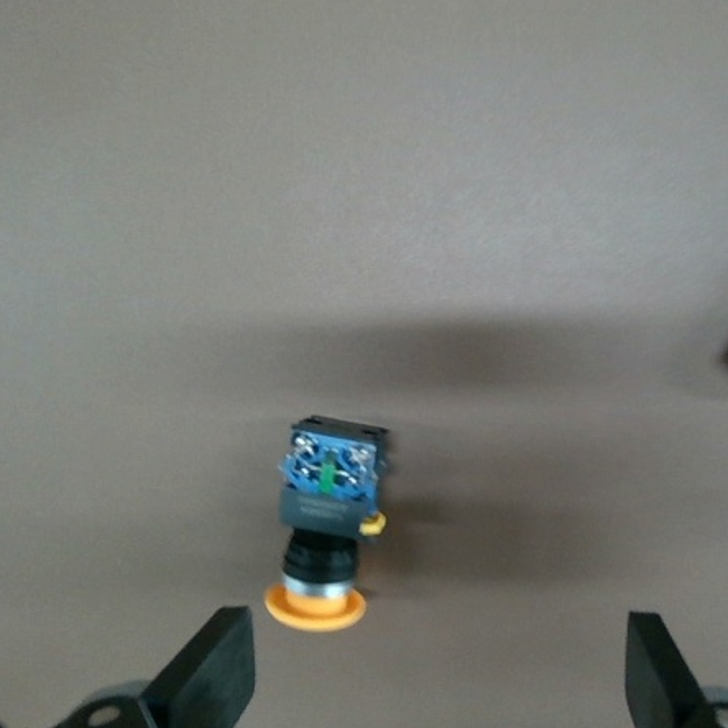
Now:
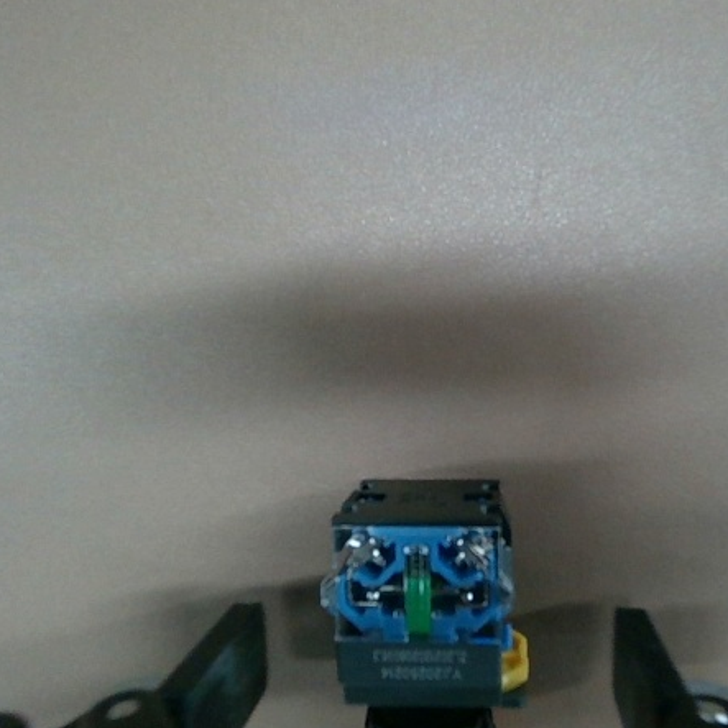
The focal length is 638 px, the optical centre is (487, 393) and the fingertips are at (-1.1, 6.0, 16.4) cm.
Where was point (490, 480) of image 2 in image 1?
[384, 427]
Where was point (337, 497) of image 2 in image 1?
[297, 418]
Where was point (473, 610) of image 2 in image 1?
[354, 486]
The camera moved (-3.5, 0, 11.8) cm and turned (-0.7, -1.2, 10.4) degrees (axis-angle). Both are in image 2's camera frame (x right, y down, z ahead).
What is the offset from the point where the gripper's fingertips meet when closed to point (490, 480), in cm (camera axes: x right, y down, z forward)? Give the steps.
Same point in image 1: (384, 427)
Lens distortion: small
With the camera's turn undone = (384, 427) rotated by (0.7, 1.2, -10.4) degrees = (405, 436)
Shift in x = 405 - 490 = -85 px
Pixels from centre = 405 - 487 = -82 px
Depth = (focal length × move right - pixels from centre × move ahead) / shift = (638 × (-3.5) - (-82) × 11.8) / (-85) = (-2233 - (-967.6)) / (-85) = -1265.4 / (-85) = 14.9 cm
Right of the camera = (x - centre x) × depth / focal length = (490 - 487) × 14.9 / 638 = 0.1 cm
Down from the camera = (y - centre y) × depth / focal length = (480 - 393) × 14.9 / 638 = 2.0 cm
Offset = (right, down, depth) - fingertips = (0.1, 2.0, 14.9) - (-1.1, 6.0, 16.4) = (1.2, -4.0, -1.5) cm
If I closed now, would that point be between the fingertips? no
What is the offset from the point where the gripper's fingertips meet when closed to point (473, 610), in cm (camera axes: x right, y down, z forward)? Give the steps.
Same point in image 1: (354, 486)
Lens distortion: small
With the camera's turn undone = (354, 486) rotated by (0.7, 1.2, -10.4) degrees = (386, 499)
Shift in y = 499 - 610 = -111 px
Pixels from centre = 499 - 393 = 106 px
Depth = (focal length × move down - pixels from centre × move ahead) / shift = (638 × 0 - 106 × 11.8) / (-111) = (0 - 1250.8) / (-111) = -1250.8 / (-111) = 11.3 cm
Right of the camera = (x - centre x) × depth / focal length = (473 - 487) × 11.3 / 638 = -0.2 cm
Down from the camera = (y - centre y) × depth / focal length = (610 - 393) × 11.3 / 638 = 3.8 cm
Offset = (right, down, depth) - fingertips = (-0.2, 3.8, 11.3) - (-1.1, 6.0, 16.4) = (0.9, -2.2, -5.1) cm
If I closed now, would that point be between the fingertips? no
